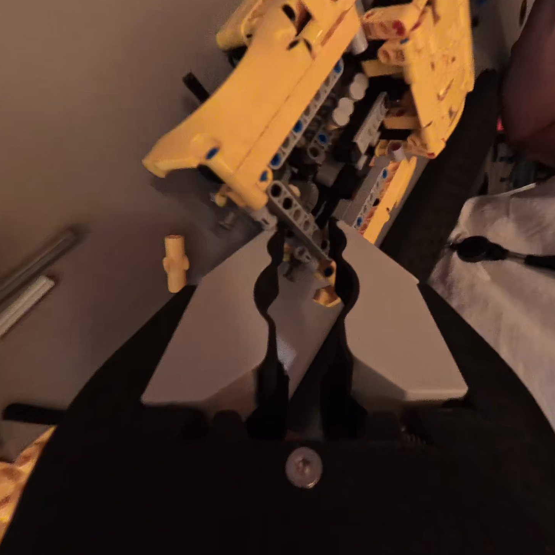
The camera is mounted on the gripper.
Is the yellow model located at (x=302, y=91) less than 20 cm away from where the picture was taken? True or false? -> true
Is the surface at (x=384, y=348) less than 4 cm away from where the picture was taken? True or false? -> false
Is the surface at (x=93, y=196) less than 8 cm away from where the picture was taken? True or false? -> false
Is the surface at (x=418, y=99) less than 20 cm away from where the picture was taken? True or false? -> true
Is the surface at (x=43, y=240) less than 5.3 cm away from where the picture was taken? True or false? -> false
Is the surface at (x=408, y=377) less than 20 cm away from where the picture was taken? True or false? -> true
